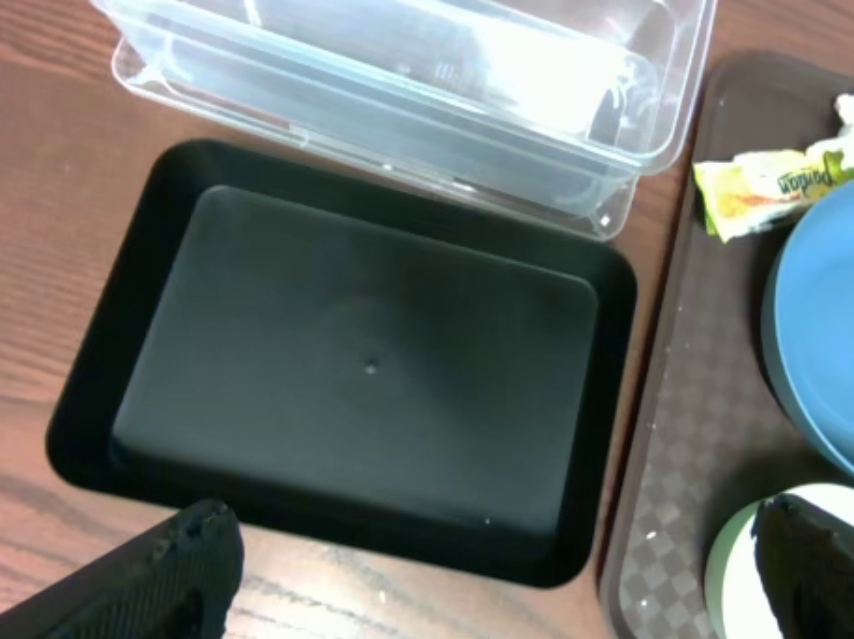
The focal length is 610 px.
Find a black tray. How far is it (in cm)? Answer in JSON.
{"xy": [346, 372], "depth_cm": 34.3}
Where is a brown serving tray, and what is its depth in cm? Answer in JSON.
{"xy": [720, 451], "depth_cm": 36.3}
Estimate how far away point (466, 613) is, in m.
0.324
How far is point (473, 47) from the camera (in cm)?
39.6
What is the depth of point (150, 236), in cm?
32.1
